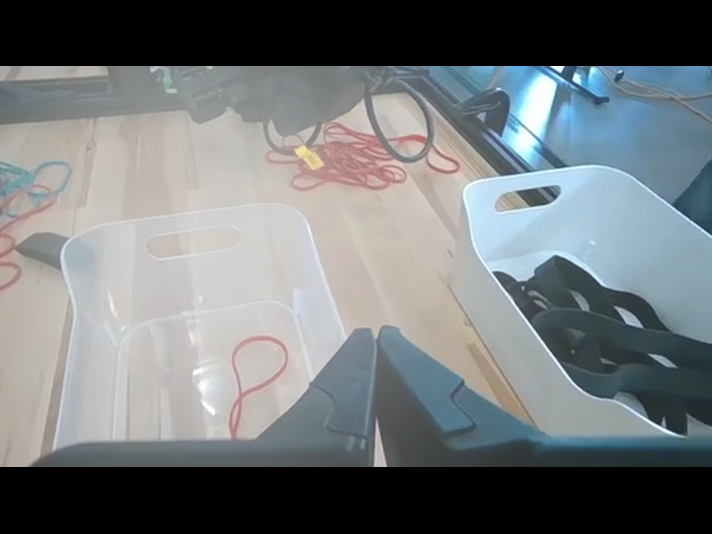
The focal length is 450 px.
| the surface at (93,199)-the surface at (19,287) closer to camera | the surface at (19,287) |
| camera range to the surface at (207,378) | 28 cm |
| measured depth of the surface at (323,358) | 29 cm |
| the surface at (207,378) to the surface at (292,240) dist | 10 cm |
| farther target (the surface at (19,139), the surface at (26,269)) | the surface at (19,139) |
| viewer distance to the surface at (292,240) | 30 cm |
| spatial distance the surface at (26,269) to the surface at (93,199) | 9 cm |
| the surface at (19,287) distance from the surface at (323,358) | 23 cm |
